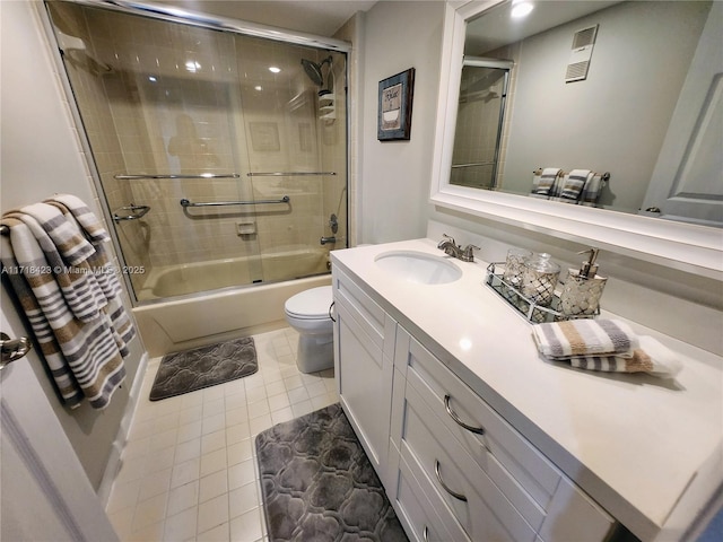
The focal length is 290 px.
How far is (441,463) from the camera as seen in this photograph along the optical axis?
0.75m

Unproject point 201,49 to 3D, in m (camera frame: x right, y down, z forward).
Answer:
(-1.16, -1.62, 2.10)

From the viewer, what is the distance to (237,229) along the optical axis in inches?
103

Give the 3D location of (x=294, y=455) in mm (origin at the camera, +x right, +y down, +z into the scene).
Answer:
(-310, 851, 1327)

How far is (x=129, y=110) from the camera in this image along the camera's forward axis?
83.5 inches

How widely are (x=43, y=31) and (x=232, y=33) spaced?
90 cm

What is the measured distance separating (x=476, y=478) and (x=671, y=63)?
1.05m

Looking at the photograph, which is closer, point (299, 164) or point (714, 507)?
point (714, 507)

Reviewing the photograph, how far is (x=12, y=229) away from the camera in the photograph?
824 millimetres

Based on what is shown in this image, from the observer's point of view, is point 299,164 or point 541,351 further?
point 299,164

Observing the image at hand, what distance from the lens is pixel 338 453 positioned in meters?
1.34

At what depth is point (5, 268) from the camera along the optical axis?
0.83 metres

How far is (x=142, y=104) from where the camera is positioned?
216 cm

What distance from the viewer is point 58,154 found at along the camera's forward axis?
127cm

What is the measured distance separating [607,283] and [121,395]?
2090 millimetres

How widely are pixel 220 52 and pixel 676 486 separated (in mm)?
2959

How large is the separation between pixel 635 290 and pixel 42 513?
154 cm

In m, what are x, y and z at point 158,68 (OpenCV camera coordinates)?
(-1.49, -1.49, 2.11)

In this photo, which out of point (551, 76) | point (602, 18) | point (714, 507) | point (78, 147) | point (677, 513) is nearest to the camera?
point (714, 507)

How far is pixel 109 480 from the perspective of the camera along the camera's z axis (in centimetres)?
120

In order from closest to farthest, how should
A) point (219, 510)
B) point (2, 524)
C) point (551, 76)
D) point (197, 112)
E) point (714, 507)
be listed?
1. point (714, 507)
2. point (2, 524)
3. point (551, 76)
4. point (219, 510)
5. point (197, 112)

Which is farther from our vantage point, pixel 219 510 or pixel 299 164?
pixel 299 164

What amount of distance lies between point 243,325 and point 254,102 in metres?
1.82
